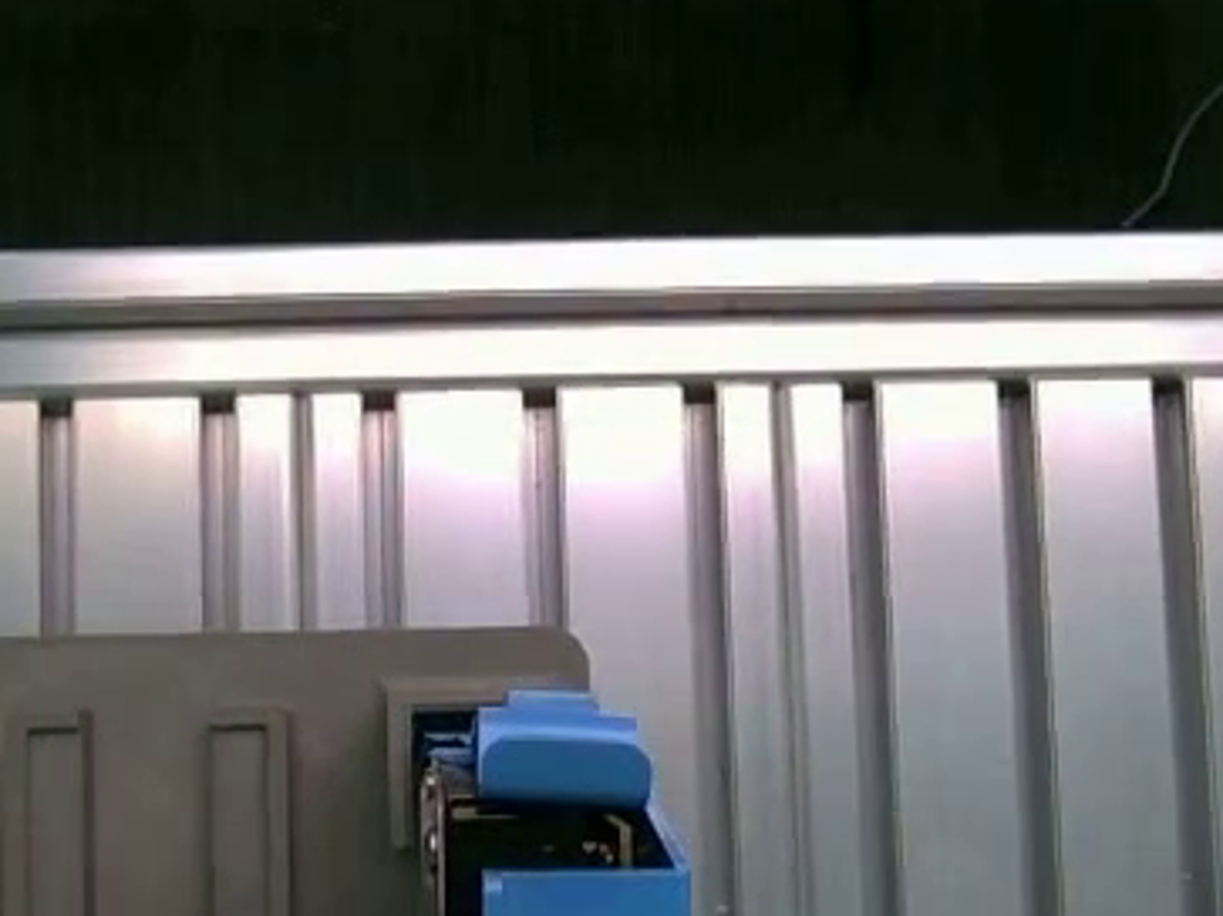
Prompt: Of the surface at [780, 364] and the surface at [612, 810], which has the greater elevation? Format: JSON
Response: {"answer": "surface at [612, 810]"}

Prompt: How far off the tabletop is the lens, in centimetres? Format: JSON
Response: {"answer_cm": 32.4}

